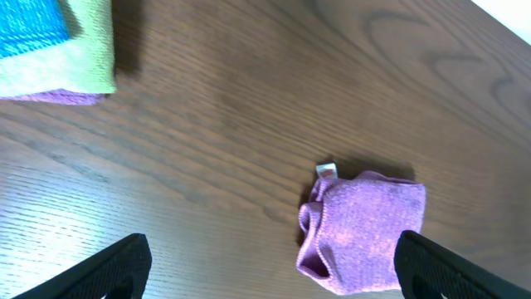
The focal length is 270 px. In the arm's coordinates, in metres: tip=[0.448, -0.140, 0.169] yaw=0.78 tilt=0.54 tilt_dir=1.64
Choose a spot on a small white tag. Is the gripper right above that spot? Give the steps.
Small white tag: at (327, 170)
Where the gripper would land: (199, 174)
Gap right in the image ≈ 0.134 m
Gap up in the image ≈ 0.000 m
Image right, in the arm's axes = (cos(yaw), sin(yaw)) = (cos(0.78), sin(0.78)) = (0.711, 0.703)
Image up, in the arm's axes = (-sin(yaw), cos(yaw)) = (-0.703, 0.711)
Move = gap right × image right + gap up × image up = 0.134 × (0.711, 0.703) + 0.000 × (-0.703, 0.711) = (0.095, 0.094) m
Target = tip + move = (0.448, -0.140) + (0.095, 0.094) = (0.543, -0.046) m
Length of the move = √(0.095² + 0.094²) = 0.134 m
Lined up (within 0.02 m)? 0.134 ≥ 0.02, so no
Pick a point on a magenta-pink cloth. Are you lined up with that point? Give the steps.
Magenta-pink cloth: at (61, 96)
Where the gripper would land: (199, 174)
Gap right in the image ≈ -0.101 m
Gap up in the image ≈ 0.065 m
Image right, in the arm's axes = (cos(yaw), sin(yaw)) = (cos(0.78), sin(0.78)) = (0.711, 0.703)
Image up, in the arm's axes = (-sin(yaw), cos(yaw)) = (-0.703, 0.711)
Move = gap right × image right + gap up × image up = -0.101 × (0.711, 0.703) + 0.065 × (-0.703, 0.711) = (-0.118, -0.025) m
Target = tip + move = (0.448, -0.140) + (-0.118, -0.025) = (0.330, -0.165) m
Length of the move = √((-0.118)² + (-0.025)²) = 0.121 m
Lined up (within 0.02 m)? 0.121 ≥ 0.02, so no
